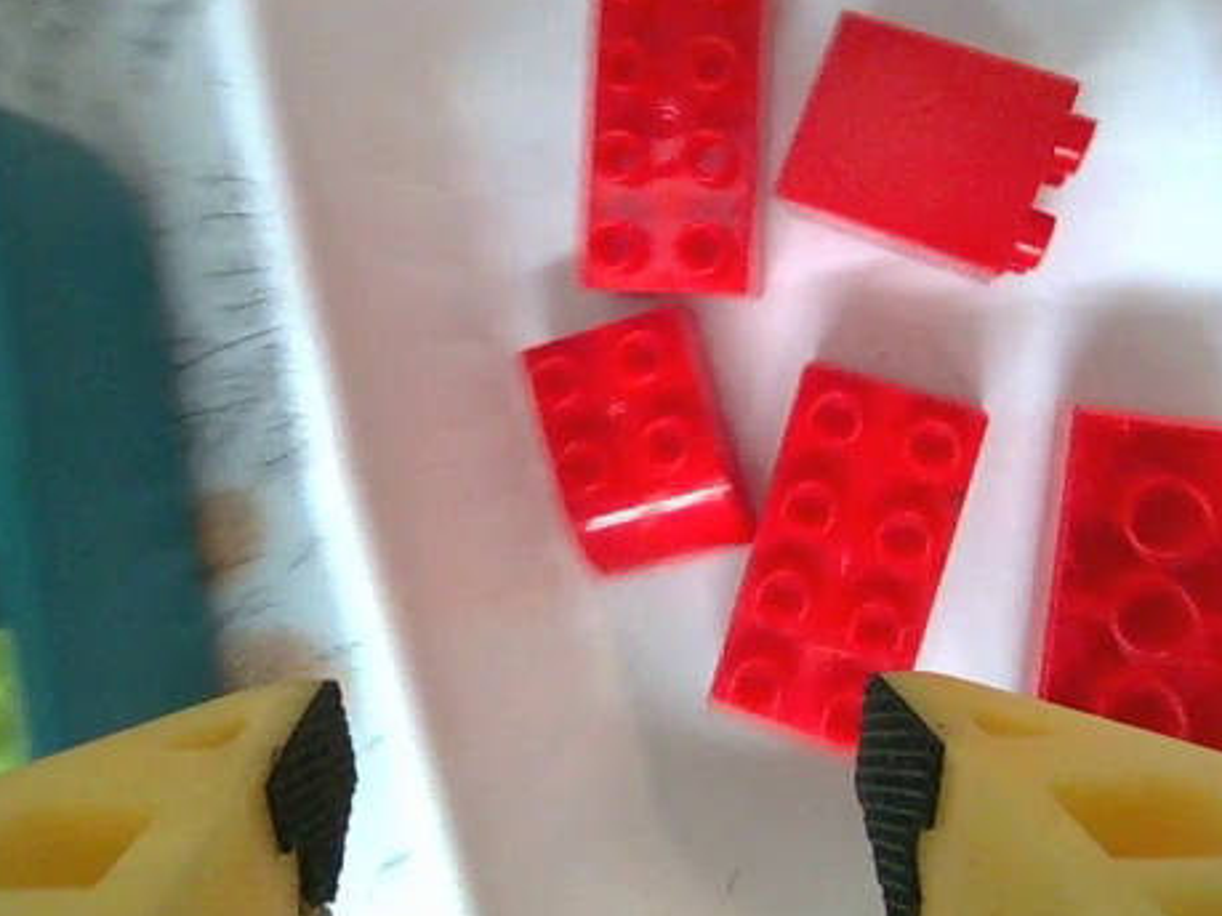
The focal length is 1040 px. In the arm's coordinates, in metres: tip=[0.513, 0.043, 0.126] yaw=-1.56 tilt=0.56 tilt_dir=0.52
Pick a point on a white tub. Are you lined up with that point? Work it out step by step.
White tub: at (398, 89)
Spot straight below the gripper: (752, 555)
Offset right in the picture ≈ -0.061 m
Offset up in the picture ≈ 0.085 m
Picture right, in the arm's axes = (cos(yaw), sin(yaw)) = (cos(-1.56), sin(-1.56)) = (0.011, -1.000)
Picture up, in the arm's axes = (-sin(yaw), cos(yaw)) = (1.000, 0.011)
Move = offset right * picture right + offset up * picture up = -0.061 * (0.011, -1.000) + 0.085 * (1.000, 0.011) = (0.084, 0.062) m
Goal = tip + move = (0.513, 0.043) + (0.084, 0.062) = (0.597, 0.105) m
Length of the move = sqrt(0.084^2 + 0.062^2) = 0.104 m
Lined up (within 0.02 m)? 0.104 >= 0.02, so no
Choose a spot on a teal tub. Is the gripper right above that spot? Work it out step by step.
Teal tub: at (1, 355)
Spot straight below the gripper: (752, 555)
Offset right in the picture ≈ -0.122 m
Offset up in the picture ≈ 0.036 m
Picture right, in the arm's axes = (cos(yaw), sin(yaw)) = (cos(-1.56), sin(-1.56)) = (0.011, -1.000)
Picture up, in the arm's axes = (-sin(yaw), cos(yaw)) = (1.000, 0.011)
Move = offset right * picture right + offset up * picture up = -0.122 * (0.011, -1.000) + 0.036 * (1.000, 0.011) = (0.035, 0.122) m
Goal = tip + move = (0.513, 0.043) + (0.035, 0.122) = (0.548, 0.165) m
Length of the move = sqrt(0.035^2 + 0.122^2) = 0.127 m
Lined up (within 0.02 m)? 0.127 >= 0.02, so no
